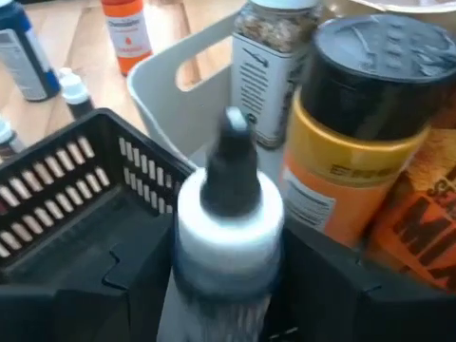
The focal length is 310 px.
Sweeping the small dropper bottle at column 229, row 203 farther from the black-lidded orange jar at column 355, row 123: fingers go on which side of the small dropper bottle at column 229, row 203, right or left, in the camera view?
right
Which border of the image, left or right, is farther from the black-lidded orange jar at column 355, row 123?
left
